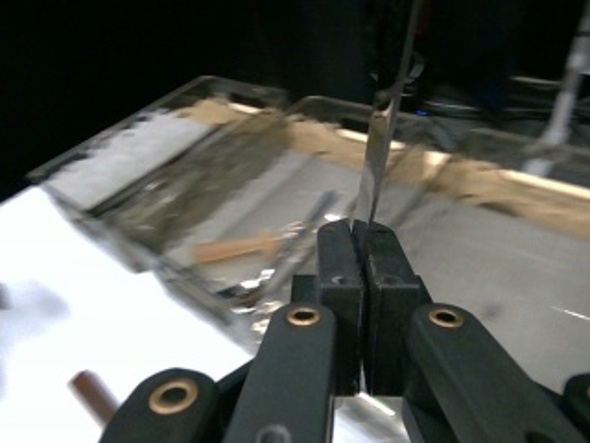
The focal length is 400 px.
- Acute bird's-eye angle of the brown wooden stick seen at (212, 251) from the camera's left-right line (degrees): 5 degrees
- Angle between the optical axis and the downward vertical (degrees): 47 degrees
